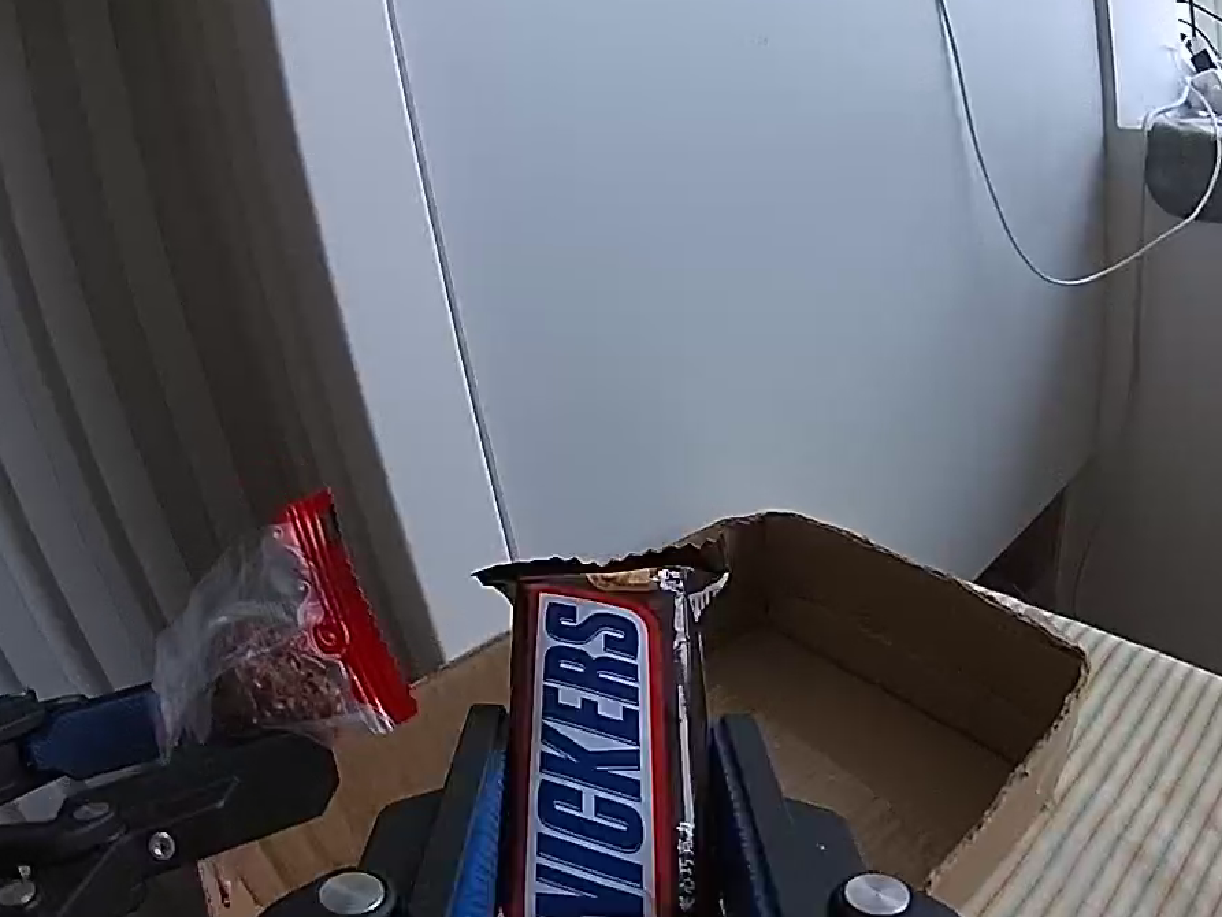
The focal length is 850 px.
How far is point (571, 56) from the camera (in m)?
0.26
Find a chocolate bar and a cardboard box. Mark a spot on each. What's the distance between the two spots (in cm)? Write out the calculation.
Chocolate bar: pixel (600, 882), depth ≈ 9.2 cm
Cardboard box: pixel (912, 708), depth ≈ 31.0 cm
Gap across the image ≈ 12.6 cm
Depth gap = 31.0 - 9.2 = 21.8 cm
Straight-line distance = √(gap across the image² + depth gap²) = √(12.6² + 21.8²) = 25.2 cm
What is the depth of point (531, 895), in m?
0.09
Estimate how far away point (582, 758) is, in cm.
10.2
